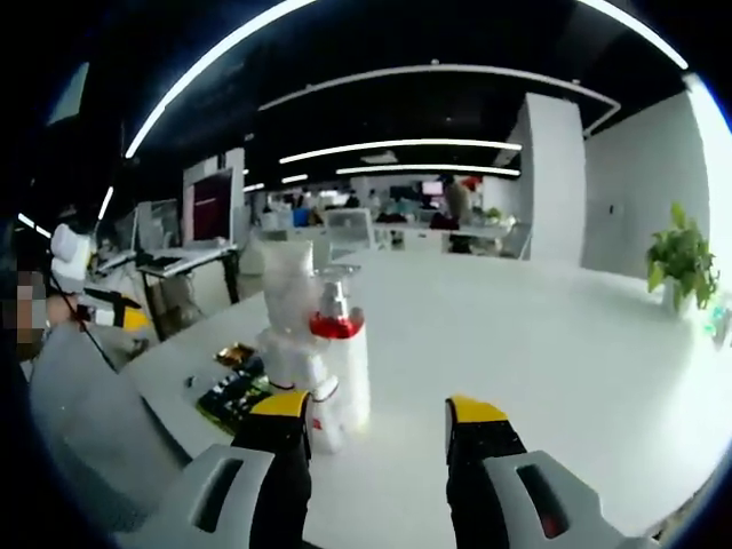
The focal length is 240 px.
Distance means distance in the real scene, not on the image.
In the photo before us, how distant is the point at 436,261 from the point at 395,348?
26.30 inches

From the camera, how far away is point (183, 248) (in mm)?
642

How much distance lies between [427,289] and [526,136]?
10.025 feet

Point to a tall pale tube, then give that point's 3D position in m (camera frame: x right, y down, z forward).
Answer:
(286, 280), at (-0.079, -0.005, 0.194)

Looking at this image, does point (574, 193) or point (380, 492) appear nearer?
point (380, 492)

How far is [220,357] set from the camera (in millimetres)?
327

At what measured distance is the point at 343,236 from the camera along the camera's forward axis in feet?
7.247

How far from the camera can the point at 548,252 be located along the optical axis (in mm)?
2346

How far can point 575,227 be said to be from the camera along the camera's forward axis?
7.007 ft

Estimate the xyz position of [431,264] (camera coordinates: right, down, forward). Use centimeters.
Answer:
(19.9, -8.4, 92.7)

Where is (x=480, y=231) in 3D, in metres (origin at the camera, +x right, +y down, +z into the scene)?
(1.193, -0.650, 2.660)

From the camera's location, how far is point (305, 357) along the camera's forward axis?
0.514 feet

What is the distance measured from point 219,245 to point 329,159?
201.96 inches

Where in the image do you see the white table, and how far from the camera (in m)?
(550,379), 0.264 m

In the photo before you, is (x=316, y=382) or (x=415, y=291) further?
(x=415, y=291)

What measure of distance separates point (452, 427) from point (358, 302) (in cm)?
49.4

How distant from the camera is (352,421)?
20.0 cm

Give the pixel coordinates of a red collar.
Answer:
(337, 328)

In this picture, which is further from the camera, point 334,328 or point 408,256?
point 408,256

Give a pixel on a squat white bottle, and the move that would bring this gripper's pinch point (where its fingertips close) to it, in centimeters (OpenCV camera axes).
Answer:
[292,372], offset (-7.7, 0.8, 3.6)

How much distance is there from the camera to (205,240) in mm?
643
